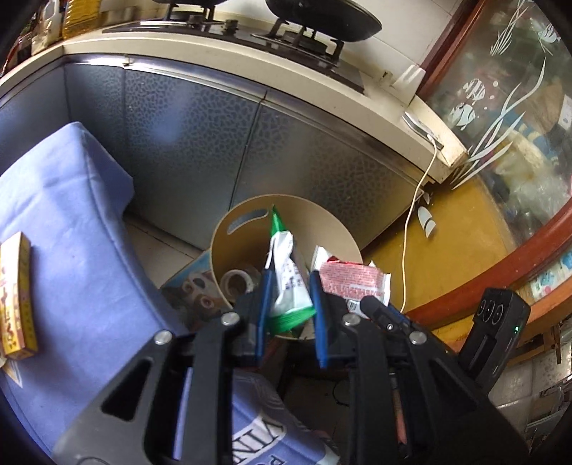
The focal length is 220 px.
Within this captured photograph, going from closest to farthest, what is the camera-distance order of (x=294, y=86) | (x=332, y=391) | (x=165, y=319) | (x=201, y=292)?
(x=165, y=319), (x=294, y=86), (x=201, y=292), (x=332, y=391)

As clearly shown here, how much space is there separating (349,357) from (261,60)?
1.254 feet

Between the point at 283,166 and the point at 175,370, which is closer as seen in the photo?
the point at 175,370

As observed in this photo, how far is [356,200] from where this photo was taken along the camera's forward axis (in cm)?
45.5

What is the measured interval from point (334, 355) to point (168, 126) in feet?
1.757

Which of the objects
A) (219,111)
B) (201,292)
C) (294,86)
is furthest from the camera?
(201,292)

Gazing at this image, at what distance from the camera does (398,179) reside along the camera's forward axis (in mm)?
389

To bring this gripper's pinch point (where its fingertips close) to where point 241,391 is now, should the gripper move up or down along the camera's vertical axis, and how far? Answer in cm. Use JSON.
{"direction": "down", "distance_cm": 11.4}

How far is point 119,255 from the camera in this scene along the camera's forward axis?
160 mm

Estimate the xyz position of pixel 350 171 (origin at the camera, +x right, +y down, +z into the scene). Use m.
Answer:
(0.119, -0.108, 0.409)

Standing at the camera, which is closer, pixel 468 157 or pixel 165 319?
pixel 165 319

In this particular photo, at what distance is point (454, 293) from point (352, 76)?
0.471 metres

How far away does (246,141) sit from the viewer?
1.355ft

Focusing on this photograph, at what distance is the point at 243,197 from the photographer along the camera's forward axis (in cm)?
53.5

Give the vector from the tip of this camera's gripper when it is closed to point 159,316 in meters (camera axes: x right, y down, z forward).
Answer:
(-0.107, 0.039, 0.020)

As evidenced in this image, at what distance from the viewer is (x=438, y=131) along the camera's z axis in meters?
0.389

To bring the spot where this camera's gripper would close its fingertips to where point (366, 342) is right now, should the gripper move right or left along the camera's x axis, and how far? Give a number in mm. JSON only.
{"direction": "right", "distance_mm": 27}

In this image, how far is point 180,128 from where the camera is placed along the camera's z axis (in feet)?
1.375

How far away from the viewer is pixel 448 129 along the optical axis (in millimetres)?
356

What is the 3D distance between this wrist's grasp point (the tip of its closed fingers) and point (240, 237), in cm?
22.7

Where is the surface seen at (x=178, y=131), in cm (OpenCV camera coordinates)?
(-25.3, -21.9, 42.6)

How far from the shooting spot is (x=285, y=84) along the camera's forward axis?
0.302 metres

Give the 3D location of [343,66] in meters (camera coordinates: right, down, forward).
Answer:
(0.144, -0.425, 0.459)

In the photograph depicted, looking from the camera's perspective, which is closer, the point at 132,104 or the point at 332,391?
the point at 132,104

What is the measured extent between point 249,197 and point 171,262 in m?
0.542

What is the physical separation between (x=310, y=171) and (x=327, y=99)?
158 mm
